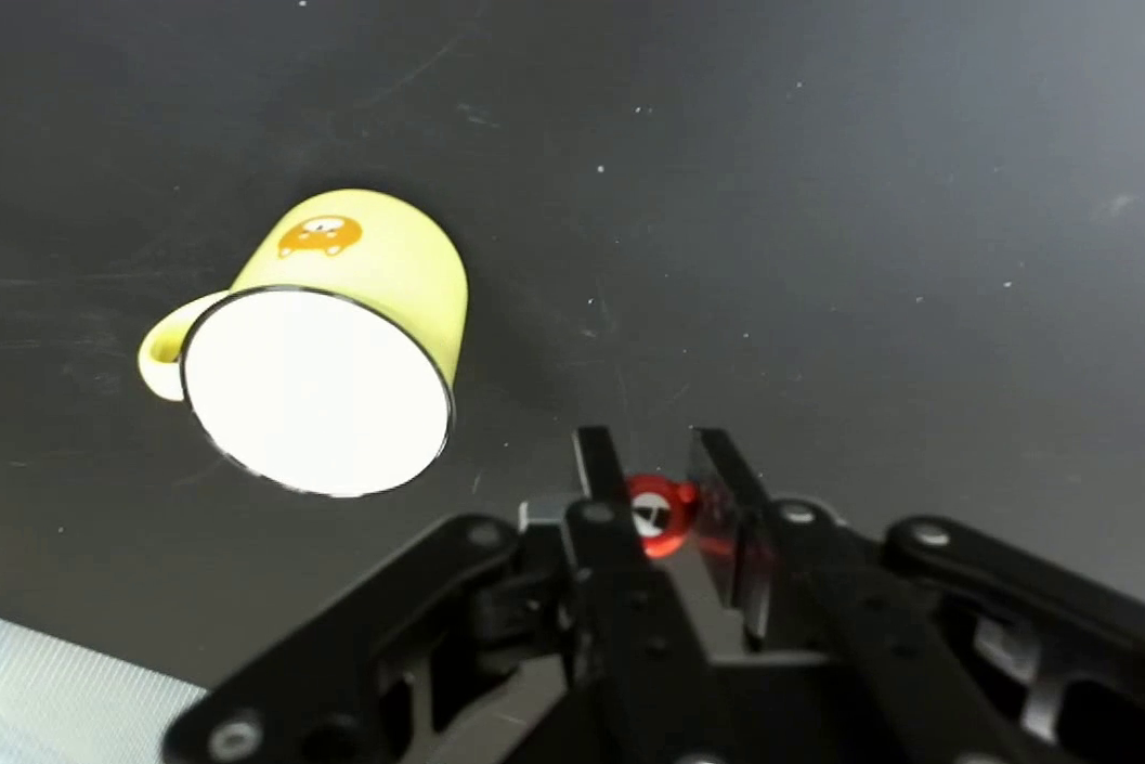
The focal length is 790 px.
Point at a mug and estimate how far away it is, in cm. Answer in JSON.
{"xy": [304, 359], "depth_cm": 26.4}
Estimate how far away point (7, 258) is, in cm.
35.5
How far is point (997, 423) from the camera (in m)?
0.369
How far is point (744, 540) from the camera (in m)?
0.135
